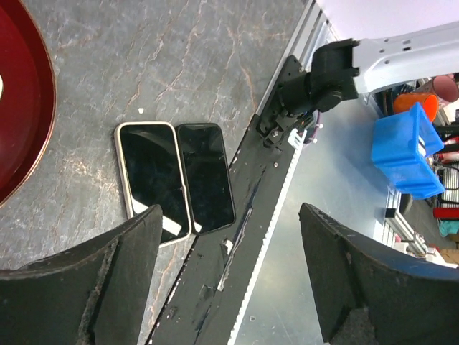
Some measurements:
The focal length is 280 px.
Operator: What is the remaining forward travel for the fingers to reach the pale-edged phone at (152, 180)? Use inches. No need to be exact. Format: JSON
Robot: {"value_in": 5}
Operator: how far the red tray at (29, 108) from gripper fingers
Use inches. No need to be exact. Format: JSON
Robot: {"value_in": 10}
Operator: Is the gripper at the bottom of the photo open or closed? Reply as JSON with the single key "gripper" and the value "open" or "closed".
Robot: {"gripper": "open"}
Operator: How far is the black phone at (206, 175) in front of your fingers, counting only the gripper's forward direction? Use inches. No need to be exact. Format: JSON
Robot: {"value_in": 6}
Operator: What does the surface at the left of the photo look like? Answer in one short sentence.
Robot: It is a grey, stone-like surface with fine pale veins.
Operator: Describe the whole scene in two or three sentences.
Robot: Two dark, phone-like rectangles lie side by side on a grey veined surface, one of them with a pale rim, and part of a dark red round object shows at the left. The two dark fingers of a gripper reach in from the bottom. On the right are a white and black robot arm, a blue plastic container and some clutter beyond a smooth grey area.
